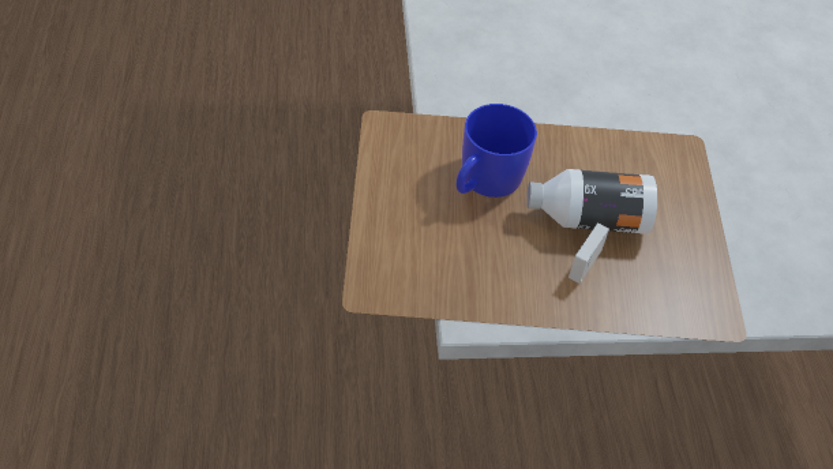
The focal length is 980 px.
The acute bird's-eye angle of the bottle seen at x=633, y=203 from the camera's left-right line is 3°.
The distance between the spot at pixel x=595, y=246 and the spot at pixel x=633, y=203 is 2.7 in.
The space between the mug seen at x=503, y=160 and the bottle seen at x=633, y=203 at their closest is 0.6 in.
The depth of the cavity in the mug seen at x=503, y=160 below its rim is 3.0 in.
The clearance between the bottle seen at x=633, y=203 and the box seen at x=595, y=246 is 0.2 in.
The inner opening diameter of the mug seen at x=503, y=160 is 3.1 in.
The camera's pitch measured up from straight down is 38°.
